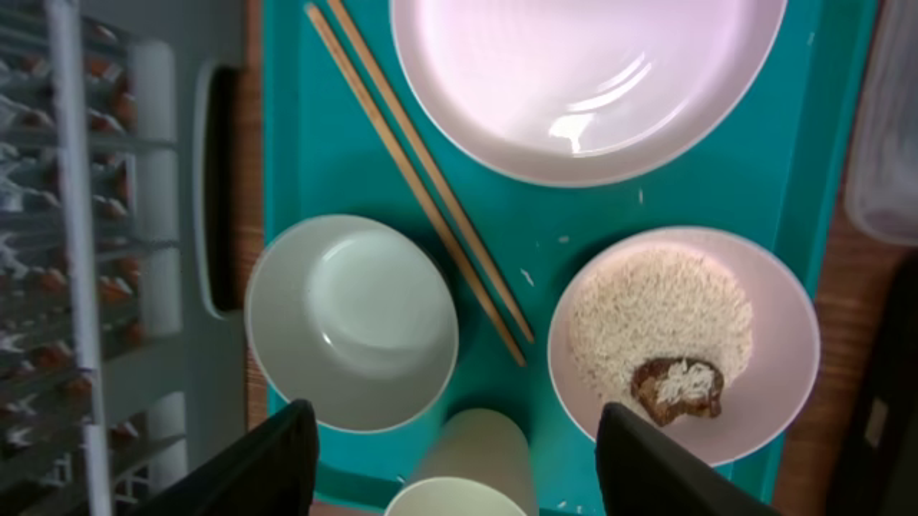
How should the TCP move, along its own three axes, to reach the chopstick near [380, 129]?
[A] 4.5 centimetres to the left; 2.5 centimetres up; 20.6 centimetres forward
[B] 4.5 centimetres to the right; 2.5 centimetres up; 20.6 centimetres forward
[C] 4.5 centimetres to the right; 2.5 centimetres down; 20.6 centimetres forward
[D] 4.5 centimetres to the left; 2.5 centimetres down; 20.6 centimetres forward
[A] 4.5 centimetres to the left; 2.5 centimetres up; 20.6 centimetres forward
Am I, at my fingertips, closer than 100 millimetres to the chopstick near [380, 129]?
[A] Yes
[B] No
[B] No
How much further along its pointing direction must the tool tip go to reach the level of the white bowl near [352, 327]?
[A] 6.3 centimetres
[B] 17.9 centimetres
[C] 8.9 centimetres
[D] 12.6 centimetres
[B] 17.9 centimetres
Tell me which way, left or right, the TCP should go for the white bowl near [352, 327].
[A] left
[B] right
[A] left
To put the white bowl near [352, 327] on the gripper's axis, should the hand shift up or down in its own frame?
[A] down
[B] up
[A] down
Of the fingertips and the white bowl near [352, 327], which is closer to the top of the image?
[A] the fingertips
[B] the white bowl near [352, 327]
[B] the white bowl near [352, 327]
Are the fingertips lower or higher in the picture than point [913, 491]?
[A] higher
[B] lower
[A] higher
